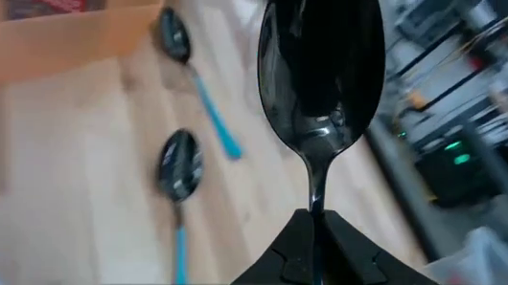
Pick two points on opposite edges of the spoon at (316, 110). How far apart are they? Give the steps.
Physical size: about 3.7 cm
Edge pixels: (264, 110), (375, 110)
Size in pixels = 375 - 264 = 111 px
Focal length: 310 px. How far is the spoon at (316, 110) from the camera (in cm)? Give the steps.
Distance from the camera = focal length * physical size / size in pixels = 310 * 3.7 / 111 = 10.3 cm
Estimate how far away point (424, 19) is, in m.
3.301
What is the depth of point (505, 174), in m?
2.563
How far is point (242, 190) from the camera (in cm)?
33.8
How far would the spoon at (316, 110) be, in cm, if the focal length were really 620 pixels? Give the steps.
Distance from the camera = focal length * physical size / size in pixels = 620 * 3.7 / 111 = 20.7 cm
